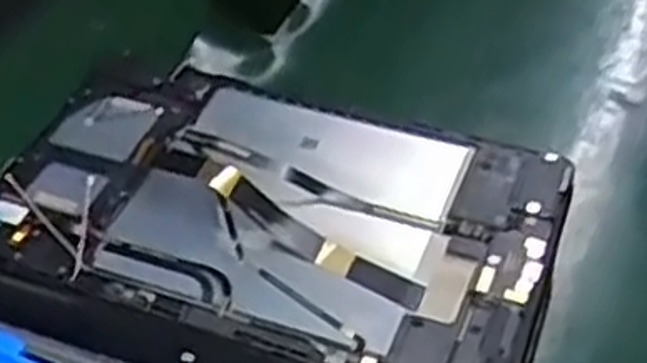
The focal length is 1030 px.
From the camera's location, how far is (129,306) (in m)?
0.42

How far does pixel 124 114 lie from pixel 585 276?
235 millimetres

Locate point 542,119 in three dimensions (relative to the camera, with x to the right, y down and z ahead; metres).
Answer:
(0.120, -0.034, 0.570)

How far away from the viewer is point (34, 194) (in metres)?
0.46

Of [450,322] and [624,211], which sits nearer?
[450,322]

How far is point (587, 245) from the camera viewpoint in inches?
19.72

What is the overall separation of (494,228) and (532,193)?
1.05 inches

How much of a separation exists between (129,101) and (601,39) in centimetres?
29.0

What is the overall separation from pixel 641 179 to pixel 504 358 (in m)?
0.19

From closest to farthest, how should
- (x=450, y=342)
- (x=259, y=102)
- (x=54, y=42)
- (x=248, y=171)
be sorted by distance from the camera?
(x=450, y=342) → (x=248, y=171) → (x=259, y=102) → (x=54, y=42)

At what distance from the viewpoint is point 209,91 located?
1.687ft

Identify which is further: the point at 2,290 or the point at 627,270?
the point at 627,270

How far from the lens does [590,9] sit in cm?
64.1

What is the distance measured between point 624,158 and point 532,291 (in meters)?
0.17

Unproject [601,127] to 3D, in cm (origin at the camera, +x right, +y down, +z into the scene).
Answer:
(15.2, -2.9, 56.9)

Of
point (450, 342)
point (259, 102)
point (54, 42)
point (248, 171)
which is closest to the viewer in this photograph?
point (450, 342)

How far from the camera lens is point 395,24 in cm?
67.2

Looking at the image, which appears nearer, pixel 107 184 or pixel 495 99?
pixel 107 184

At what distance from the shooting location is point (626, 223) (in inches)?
20.16

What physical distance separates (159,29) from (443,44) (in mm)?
179

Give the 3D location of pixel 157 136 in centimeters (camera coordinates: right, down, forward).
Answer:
(-7.9, -2.1, 49.3)

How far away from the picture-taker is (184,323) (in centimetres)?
40.9

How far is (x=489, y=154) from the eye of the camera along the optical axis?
472 mm
